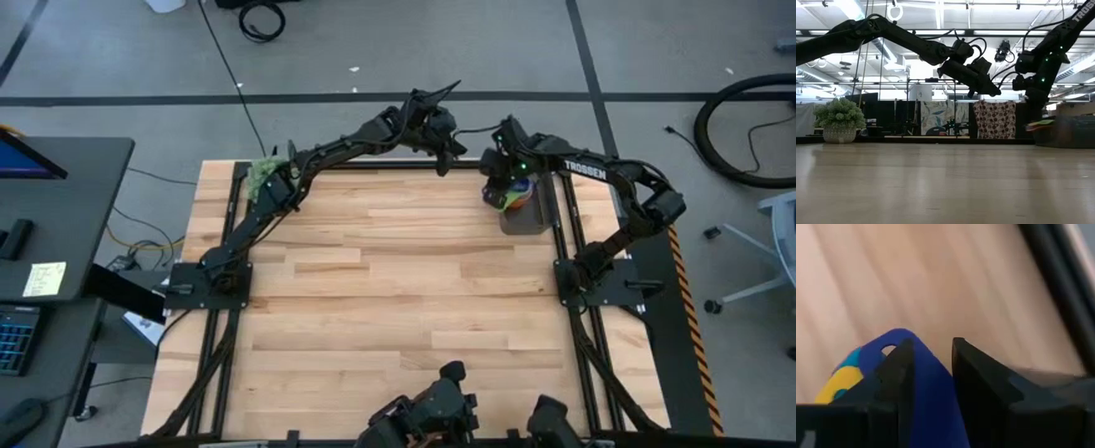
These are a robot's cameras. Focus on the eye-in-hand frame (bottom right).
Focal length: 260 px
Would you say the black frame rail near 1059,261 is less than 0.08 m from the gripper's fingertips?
no
